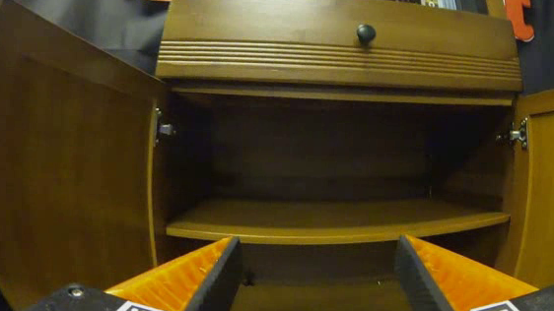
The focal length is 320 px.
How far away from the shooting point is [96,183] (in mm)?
273

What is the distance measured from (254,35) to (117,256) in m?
0.349

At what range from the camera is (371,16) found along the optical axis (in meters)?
0.378

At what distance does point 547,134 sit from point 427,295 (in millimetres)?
399

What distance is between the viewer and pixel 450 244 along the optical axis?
2.041ft

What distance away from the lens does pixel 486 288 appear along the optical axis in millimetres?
87

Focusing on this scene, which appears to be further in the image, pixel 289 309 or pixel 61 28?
pixel 289 309

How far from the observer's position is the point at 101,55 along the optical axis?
0.819ft

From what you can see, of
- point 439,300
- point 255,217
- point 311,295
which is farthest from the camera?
point 311,295

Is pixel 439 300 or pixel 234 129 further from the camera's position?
pixel 234 129

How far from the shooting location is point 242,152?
29.07 inches

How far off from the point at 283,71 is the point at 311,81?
37 mm

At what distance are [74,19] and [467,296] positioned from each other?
89.0 cm

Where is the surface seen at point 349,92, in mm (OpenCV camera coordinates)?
(92, -91, 386)

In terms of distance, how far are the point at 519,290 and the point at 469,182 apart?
551 mm

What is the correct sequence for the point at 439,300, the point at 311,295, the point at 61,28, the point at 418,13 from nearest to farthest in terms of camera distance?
1. the point at 439,300
2. the point at 61,28
3. the point at 418,13
4. the point at 311,295

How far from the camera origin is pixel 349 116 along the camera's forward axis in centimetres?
70.2

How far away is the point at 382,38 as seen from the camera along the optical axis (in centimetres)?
37.7

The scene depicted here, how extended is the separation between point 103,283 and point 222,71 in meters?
0.320

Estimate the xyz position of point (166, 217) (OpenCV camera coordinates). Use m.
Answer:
(-0.158, 0.106, 0.426)

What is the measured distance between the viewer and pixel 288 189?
75.3cm

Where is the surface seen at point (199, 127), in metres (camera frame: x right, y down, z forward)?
(-0.153, -0.058, 0.607)

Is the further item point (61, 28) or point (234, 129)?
point (234, 129)
